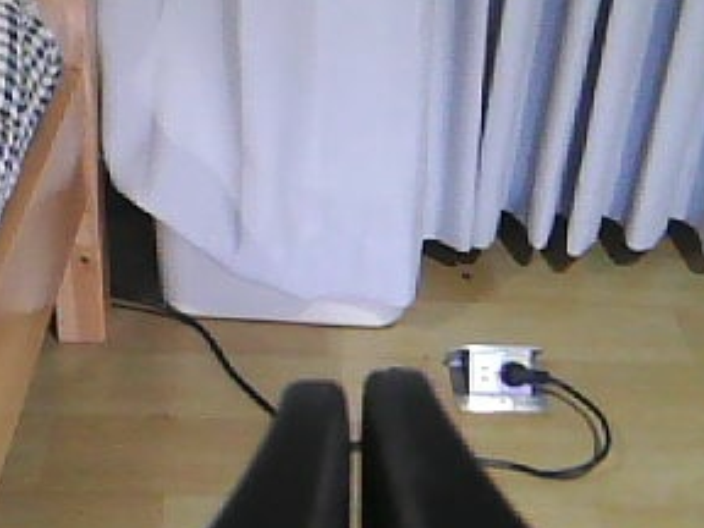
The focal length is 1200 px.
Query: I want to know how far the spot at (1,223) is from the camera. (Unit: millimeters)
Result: Its depth is about 1066 mm.
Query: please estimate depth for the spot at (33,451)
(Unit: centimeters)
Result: I'd say 143.7 cm.
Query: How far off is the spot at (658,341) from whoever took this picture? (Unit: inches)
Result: Roughly 66.4 in.
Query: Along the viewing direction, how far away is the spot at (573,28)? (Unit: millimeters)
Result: The spot at (573,28) sits about 1581 mm away.
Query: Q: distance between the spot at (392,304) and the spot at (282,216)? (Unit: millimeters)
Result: That's roughly 208 mm.
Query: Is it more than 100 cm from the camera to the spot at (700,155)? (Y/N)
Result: Y.
